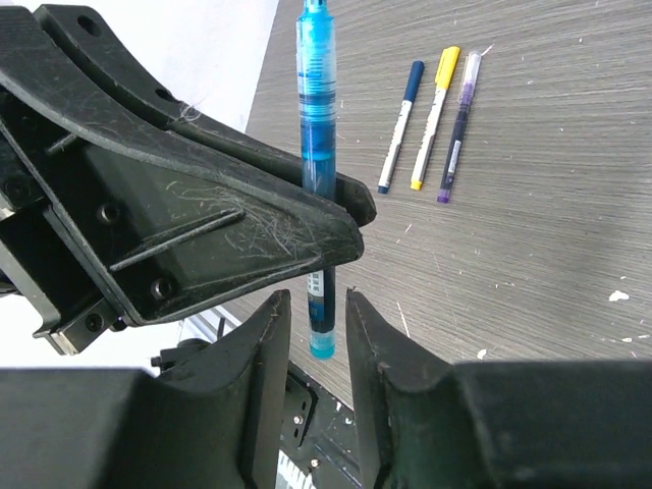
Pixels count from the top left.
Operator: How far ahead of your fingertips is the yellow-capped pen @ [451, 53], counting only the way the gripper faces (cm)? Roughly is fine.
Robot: 31 cm.
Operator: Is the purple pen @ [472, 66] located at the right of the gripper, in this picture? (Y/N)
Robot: Y.
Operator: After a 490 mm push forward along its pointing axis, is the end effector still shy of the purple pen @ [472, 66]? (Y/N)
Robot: N.
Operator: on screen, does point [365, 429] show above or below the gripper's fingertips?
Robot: Below.
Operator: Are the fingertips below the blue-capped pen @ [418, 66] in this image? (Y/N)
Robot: Y.
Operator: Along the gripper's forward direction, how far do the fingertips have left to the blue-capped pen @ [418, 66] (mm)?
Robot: 327 mm.
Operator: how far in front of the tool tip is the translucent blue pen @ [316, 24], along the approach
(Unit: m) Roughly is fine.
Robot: 0.02 m.
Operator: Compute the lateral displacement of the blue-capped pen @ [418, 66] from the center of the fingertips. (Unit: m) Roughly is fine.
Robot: Right 0.10 m.
